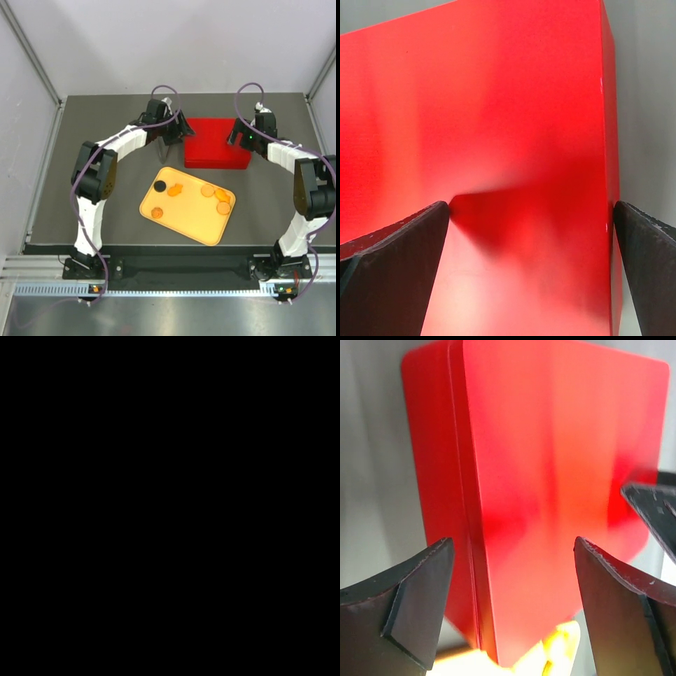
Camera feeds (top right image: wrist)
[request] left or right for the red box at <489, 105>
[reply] Left
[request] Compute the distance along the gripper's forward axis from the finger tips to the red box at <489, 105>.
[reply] 32 mm
